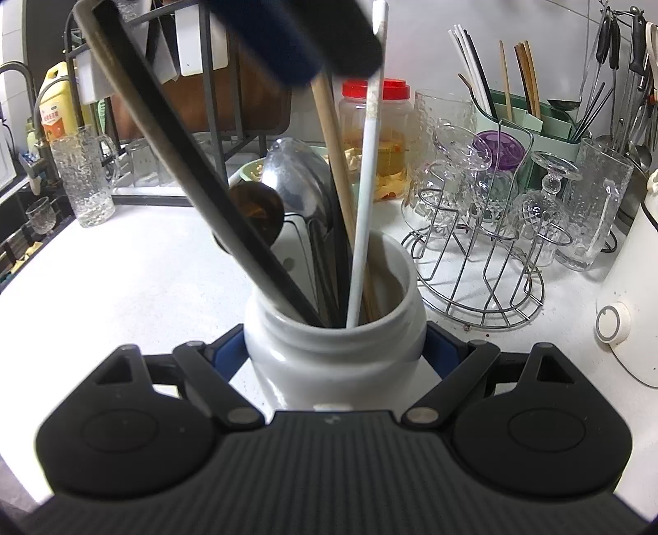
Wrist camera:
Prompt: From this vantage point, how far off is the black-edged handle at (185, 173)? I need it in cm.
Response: It's about 5.7 cm away.

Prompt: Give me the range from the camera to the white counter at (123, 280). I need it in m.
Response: 0.294 m or so.

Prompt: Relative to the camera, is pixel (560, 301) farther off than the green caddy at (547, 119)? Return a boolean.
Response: False

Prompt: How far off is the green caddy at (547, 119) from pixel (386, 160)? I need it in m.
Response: Somewhere around 0.251 m.

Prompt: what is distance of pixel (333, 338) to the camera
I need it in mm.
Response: 88 mm, roughly.

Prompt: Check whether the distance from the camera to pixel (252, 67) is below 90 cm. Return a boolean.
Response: True

